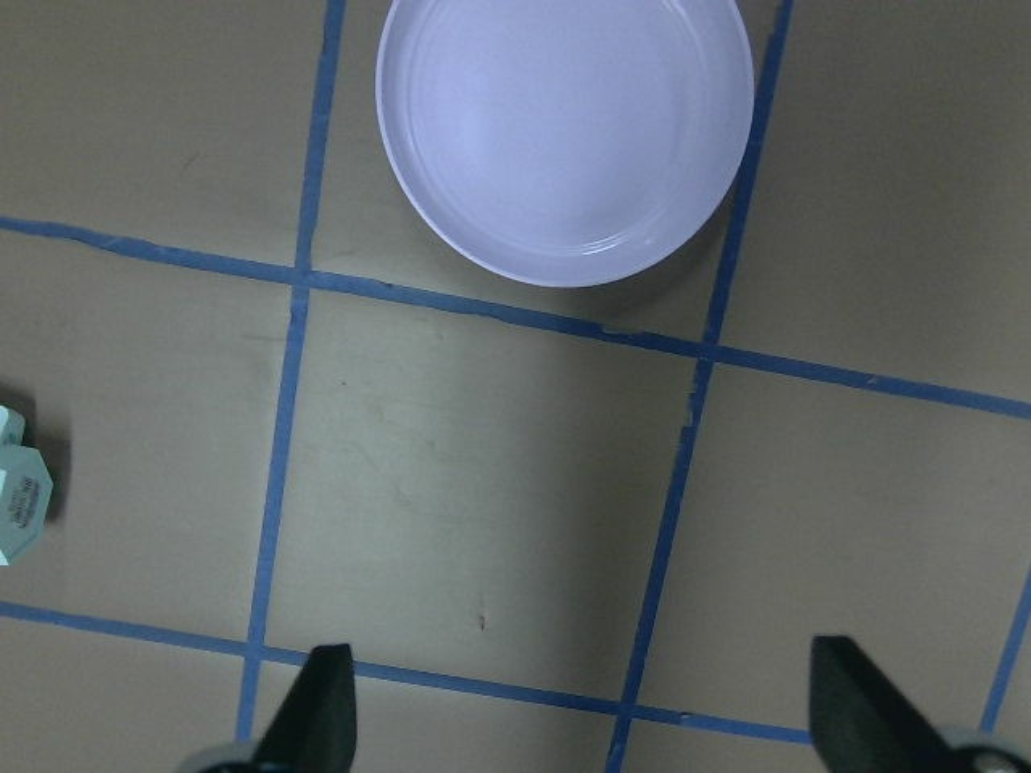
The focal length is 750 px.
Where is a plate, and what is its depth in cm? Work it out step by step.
Position in the image: (567, 136)
Edges: (384, 143), (745, 143)
Span in the image = 745 - 384 = 361 px
Physical span ≈ 19.4 cm
Depth = focal length × physical span / span in the image = 750 × 19.4 / 361 = 40.3 cm
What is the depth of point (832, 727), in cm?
13.6
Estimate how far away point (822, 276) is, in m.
0.442
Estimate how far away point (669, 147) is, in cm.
42.0
